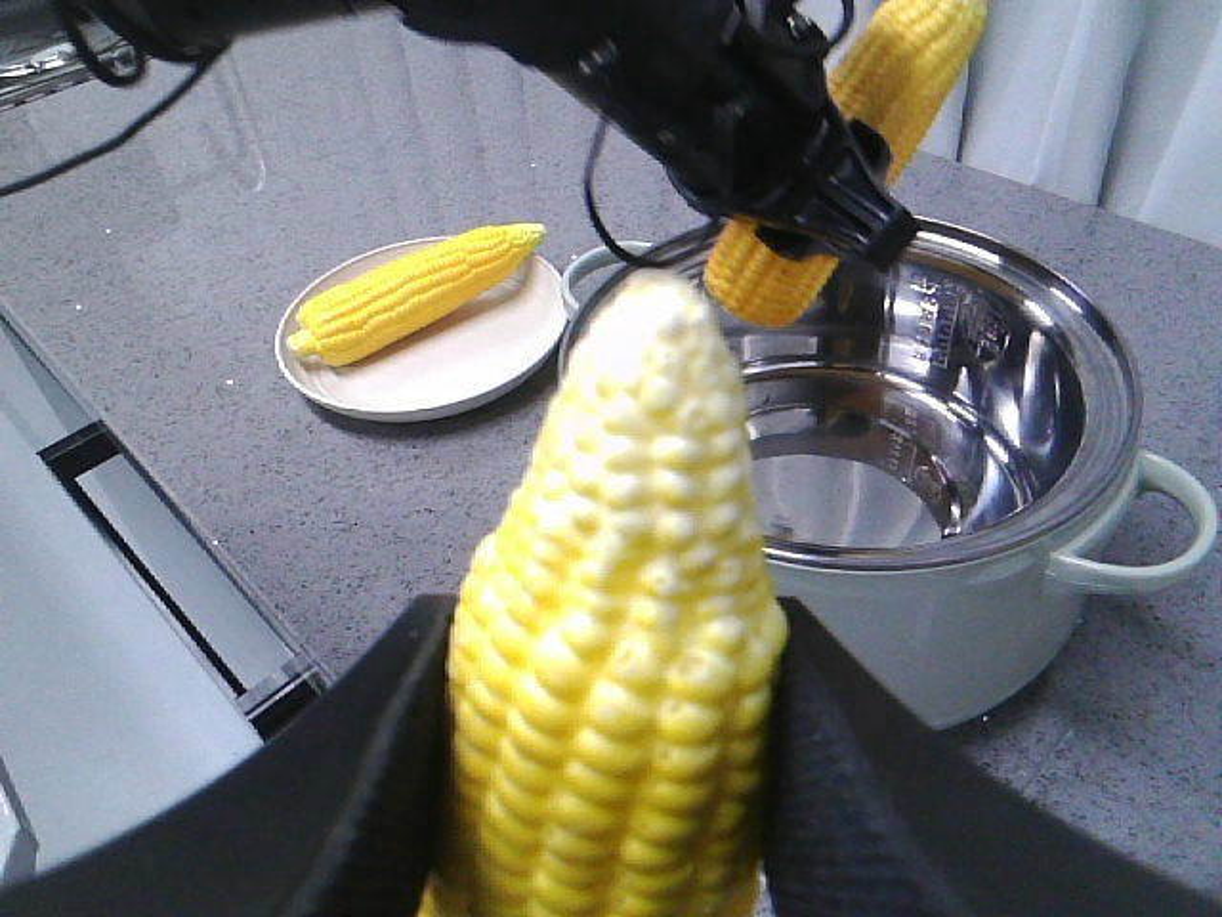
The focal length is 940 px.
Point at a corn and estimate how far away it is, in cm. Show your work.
Pixel: (367, 314)
Endpoints: (290, 347), (544, 236)
Size in pixels = √((544 − 290)² + (347 − 236)²) = 277 px
Real size ≈ 19.2 cm
Distance from the camera = focal length × real size ÷ size in pixels = 940 × 19.2 ÷ 277 = 65.2 cm
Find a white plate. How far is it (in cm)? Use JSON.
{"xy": [472, 354], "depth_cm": 64.0}
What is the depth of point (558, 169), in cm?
83.4
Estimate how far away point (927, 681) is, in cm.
35.3
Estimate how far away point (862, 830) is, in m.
0.074
